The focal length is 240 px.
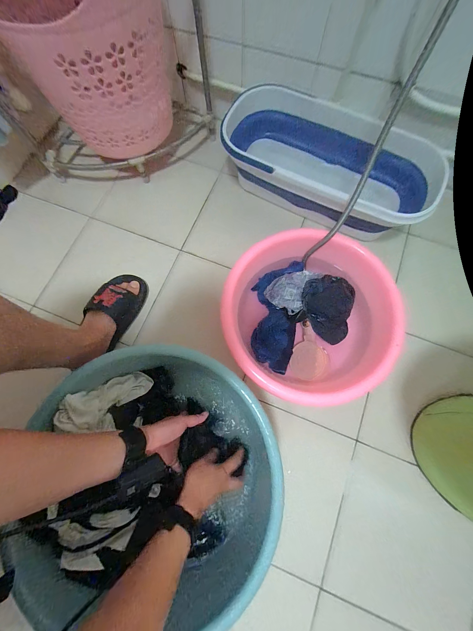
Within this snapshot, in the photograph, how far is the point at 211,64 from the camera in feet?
2.237

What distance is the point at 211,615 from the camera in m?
0.357

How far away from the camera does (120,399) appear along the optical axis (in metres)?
0.485

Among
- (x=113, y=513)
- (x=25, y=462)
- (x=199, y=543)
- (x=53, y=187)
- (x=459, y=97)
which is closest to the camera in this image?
(x=25, y=462)

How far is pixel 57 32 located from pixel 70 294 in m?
0.523

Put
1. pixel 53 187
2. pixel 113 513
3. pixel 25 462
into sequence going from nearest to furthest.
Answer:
pixel 25 462
pixel 113 513
pixel 53 187

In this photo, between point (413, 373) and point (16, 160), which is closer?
point (413, 373)

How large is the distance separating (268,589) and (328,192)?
0.865 m

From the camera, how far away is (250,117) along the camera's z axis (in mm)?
642

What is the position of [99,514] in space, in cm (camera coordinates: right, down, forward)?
(-23.2, 33.6, 40.7)

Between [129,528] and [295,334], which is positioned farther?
[295,334]

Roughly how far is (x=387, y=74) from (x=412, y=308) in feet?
1.902

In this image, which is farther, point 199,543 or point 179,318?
point 179,318

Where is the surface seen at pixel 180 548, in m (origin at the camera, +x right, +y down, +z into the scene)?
(-0.073, 0.304, 0.314)

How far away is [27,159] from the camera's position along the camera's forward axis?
0.691 m

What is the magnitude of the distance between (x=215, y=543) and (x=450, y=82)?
103.8 centimetres

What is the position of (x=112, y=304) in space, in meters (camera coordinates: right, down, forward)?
(-0.296, -0.025, 0.574)

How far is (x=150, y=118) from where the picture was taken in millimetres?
613

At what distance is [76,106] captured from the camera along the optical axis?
21.47 inches

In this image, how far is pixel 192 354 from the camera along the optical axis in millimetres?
445

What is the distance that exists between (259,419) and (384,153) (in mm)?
652

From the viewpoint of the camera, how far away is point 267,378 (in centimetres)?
47.9

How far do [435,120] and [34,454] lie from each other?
96.9 cm
